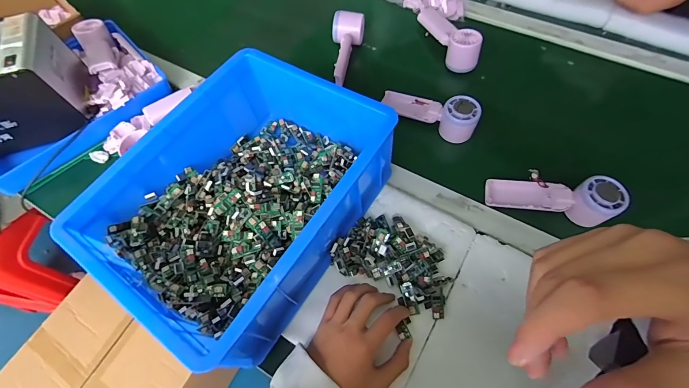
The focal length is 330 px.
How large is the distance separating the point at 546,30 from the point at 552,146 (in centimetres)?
29.2

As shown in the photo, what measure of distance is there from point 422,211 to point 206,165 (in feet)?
1.079

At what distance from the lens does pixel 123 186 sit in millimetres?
411

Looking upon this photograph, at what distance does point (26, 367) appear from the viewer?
78.3 cm

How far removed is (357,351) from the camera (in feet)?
1.152

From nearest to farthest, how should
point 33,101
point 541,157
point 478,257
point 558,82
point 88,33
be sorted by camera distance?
point 478,257 < point 33,101 < point 88,33 < point 558,82 < point 541,157

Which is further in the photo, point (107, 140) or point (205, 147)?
point (107, 140)

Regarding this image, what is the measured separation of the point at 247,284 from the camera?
39.1cm

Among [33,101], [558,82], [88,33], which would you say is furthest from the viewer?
[558,82]

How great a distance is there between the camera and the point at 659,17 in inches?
23.34

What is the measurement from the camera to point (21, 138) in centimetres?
52.8

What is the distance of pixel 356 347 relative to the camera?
1.157 feet

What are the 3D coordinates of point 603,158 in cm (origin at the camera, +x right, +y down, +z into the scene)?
(61.5, -8.4, 78.5)

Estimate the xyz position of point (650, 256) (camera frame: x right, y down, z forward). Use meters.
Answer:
(0.142, 0.029, 0.154)

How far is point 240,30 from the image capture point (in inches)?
27.68

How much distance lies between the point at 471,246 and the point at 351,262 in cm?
16.7

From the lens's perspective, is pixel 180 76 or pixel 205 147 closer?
pixel 205 147

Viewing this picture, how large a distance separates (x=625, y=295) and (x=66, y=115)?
698 mm

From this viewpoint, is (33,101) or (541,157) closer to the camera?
(33,101)

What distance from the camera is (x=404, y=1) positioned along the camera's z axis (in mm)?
698

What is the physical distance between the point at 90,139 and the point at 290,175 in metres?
0.362

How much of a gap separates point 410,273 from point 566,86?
59.4 centimetres

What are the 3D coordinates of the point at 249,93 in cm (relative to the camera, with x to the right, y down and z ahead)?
(-14.8, -15.7, 51.3)
